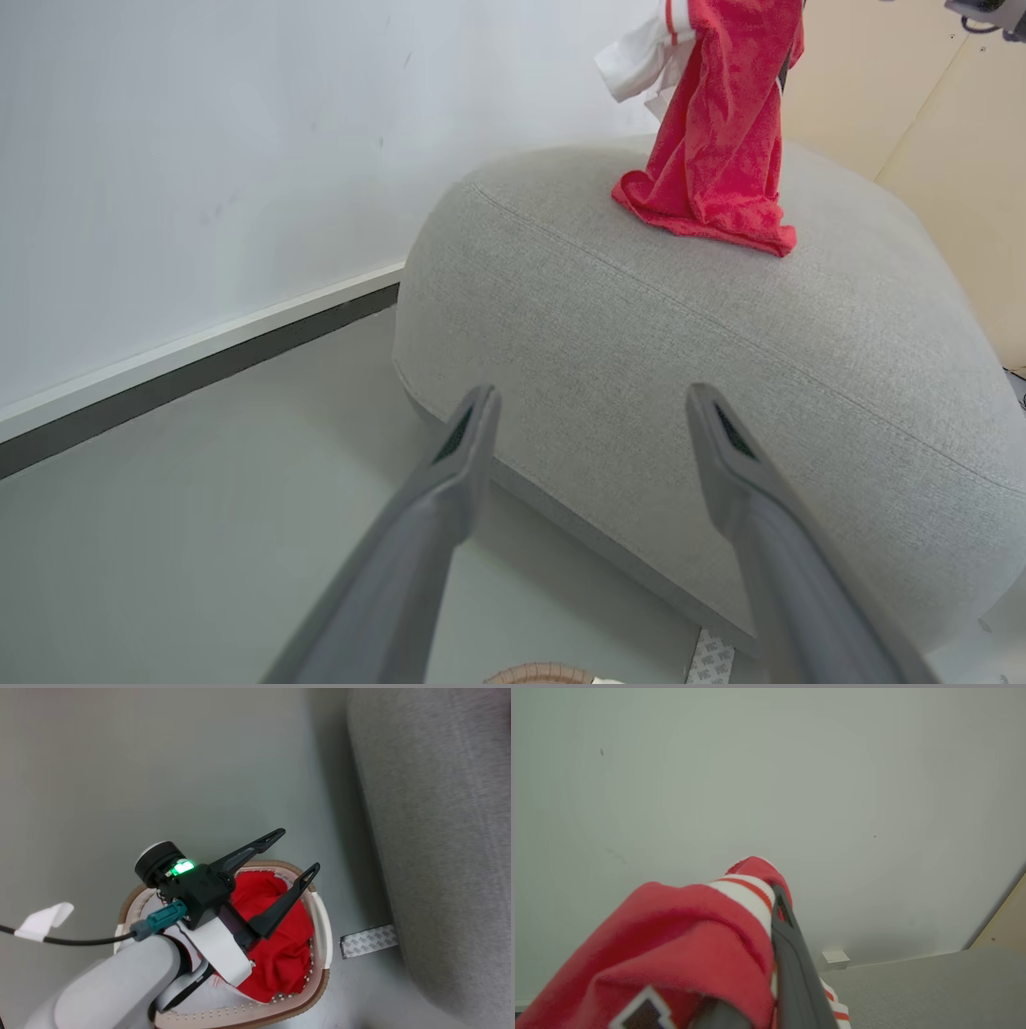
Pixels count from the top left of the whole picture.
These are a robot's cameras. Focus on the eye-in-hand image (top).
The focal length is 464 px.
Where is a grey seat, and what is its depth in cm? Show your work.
Position in the image: (732, 378)
Opposite edges: (463, 179), (1023, 567)
Size in pixels = sqrt((1023 - 463)^2 + (567 - 179)^2) = 681 px
Physical size ≈ 51.9 cm
Distance from the camera = focal length * physical size / size in pixels = 464 * 51.9 / 681 = 35.4 cm
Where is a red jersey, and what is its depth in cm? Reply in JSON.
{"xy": [723, 123], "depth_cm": 32.9}
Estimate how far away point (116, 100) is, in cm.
32.5
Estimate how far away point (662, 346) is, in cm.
33.6
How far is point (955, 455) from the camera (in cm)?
30.5
